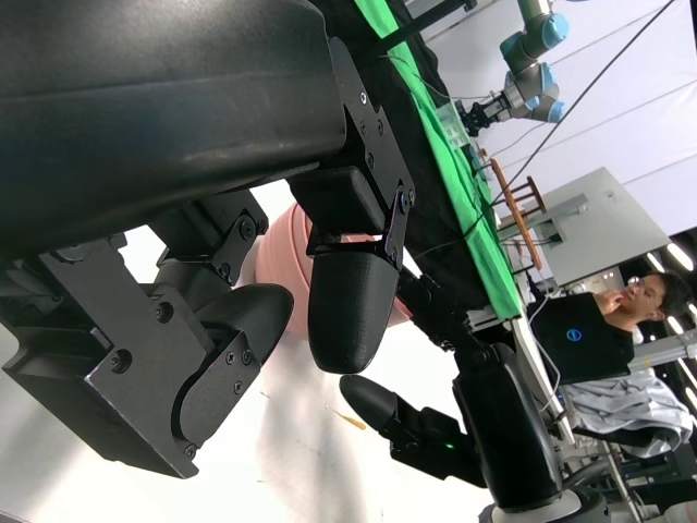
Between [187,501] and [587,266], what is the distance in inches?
66.84

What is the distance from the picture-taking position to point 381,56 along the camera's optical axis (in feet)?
2.836

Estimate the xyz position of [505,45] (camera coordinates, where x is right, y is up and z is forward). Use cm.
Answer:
(47.2, 67.6, 133.8)

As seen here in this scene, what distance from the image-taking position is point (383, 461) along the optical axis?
1.283ft

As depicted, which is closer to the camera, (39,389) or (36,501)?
(39,389)

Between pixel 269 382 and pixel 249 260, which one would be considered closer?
pixel 269 382

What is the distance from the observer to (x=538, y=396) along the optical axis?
60.90 inches

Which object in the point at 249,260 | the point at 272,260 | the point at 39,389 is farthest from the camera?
the point at 249,260

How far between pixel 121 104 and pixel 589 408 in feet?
6.809

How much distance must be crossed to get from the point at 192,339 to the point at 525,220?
186.8 cm

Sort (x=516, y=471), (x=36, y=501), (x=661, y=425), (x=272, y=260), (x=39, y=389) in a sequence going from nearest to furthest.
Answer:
1. (x=39, y=389)
2. (x=36, y=501)
3. (x=516, y=471)
4. (x=272, y=260)
5. (x=661, y=425)

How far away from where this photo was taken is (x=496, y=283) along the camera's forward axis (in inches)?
47.62

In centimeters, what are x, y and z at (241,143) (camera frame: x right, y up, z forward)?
(-1.9, 2.0, 7.2)

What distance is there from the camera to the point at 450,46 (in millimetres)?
2100

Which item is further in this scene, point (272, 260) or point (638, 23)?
point (638, 23)

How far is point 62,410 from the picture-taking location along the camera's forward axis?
83 millimetres

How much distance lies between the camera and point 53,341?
0.253 feet

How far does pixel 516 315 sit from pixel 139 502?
1.236 m

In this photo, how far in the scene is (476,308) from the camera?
127.2 centimetres

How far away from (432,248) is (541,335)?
0.961 m

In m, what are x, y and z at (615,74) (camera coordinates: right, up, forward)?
(1.299, 0.930, 2.126)

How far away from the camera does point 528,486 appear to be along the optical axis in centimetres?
21.4

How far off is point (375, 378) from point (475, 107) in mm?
1233
